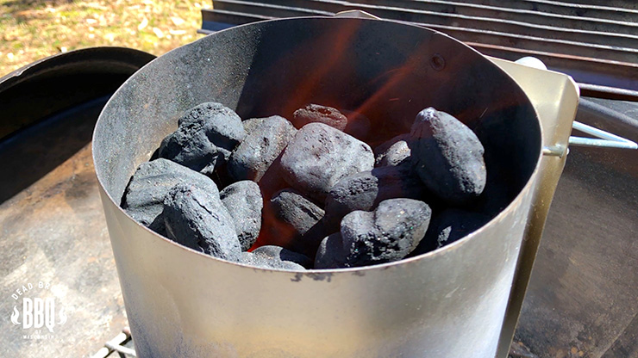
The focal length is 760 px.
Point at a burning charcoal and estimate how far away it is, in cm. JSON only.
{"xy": [370, 192], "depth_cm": 33.0}
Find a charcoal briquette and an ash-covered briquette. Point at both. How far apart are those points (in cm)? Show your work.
Charcoal briquette: pixel (158, 190), depth: about 34.4 cm
Ash-covered briquette: pixel (379, 233), depth: about 29.5 cm
Gap in the image plane: about 9.8 cm
Depth gap = 34.4 - 29.5 = 4.9 cm
Total distance = sqrt(gap in the image plane^2 + depth gap^2) = sqrt(9.8^2 + 4.9^2) = 11.0 cm
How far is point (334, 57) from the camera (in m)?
0.415
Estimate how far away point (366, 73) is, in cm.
41.5
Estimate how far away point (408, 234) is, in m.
0.300
